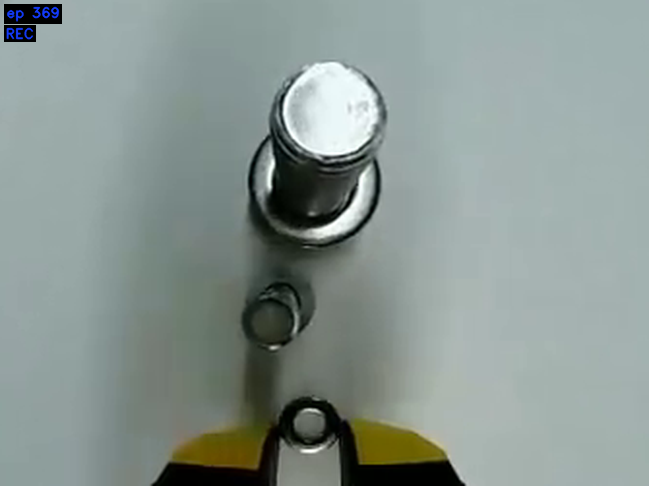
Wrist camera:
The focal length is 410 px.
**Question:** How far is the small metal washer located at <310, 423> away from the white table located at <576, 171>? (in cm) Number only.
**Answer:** 13.6

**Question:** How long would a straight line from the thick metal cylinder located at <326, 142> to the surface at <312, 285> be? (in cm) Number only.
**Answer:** 7.2

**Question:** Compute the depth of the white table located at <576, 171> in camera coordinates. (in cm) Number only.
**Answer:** 13.9

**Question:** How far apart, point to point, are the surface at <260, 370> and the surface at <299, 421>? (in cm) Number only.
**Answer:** 2.1

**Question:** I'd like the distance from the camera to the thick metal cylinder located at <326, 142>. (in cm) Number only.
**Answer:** 6.1

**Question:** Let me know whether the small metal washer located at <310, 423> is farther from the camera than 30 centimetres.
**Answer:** No

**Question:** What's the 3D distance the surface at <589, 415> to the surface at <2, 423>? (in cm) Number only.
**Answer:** 23.7

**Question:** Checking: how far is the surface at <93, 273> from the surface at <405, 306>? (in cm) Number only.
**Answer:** 10.4

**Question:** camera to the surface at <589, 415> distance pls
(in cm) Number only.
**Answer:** 13.2

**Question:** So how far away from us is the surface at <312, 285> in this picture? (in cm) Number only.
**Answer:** 12.6

